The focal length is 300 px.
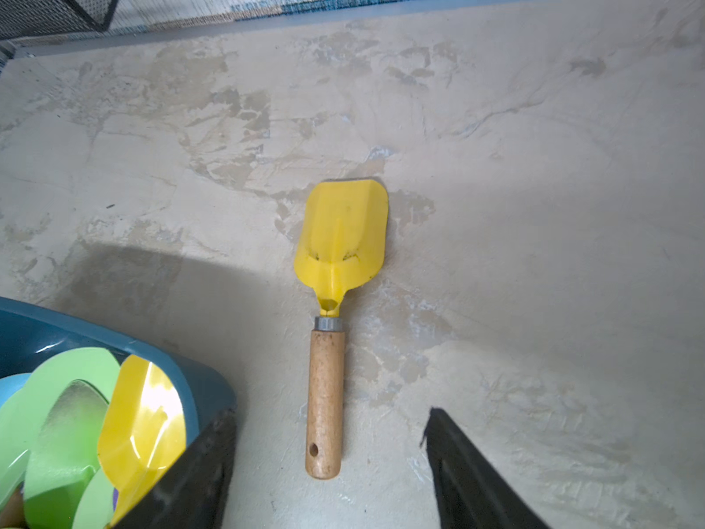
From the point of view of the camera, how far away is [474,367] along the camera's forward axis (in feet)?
0.630

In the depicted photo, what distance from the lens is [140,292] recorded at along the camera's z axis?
9.94 inches

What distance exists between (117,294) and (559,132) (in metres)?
0.382

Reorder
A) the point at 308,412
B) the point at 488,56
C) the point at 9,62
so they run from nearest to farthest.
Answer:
the point at 308,412 → the point at 488,56 → the point at 9,62

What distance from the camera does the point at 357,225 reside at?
0.209 metres

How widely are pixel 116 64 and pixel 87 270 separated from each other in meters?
0.256

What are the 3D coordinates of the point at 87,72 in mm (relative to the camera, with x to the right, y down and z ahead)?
(-346, -234, 359)

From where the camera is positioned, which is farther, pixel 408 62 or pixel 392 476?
pixel 408 62

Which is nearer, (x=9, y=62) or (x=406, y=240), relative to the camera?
(x=406, y=240)

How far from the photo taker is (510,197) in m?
0.216

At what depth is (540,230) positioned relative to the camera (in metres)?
0.207

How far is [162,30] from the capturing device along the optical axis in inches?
13.87

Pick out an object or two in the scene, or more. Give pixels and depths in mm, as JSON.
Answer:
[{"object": "table", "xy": [554, 228], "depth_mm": 205}]

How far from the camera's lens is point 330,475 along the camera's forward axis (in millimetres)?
174

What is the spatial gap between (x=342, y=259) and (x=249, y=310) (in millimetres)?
90

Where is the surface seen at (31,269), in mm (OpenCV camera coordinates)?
(-337, 5, 286)

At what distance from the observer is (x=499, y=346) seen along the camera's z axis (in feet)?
0.633

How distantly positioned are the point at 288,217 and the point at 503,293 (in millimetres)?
167
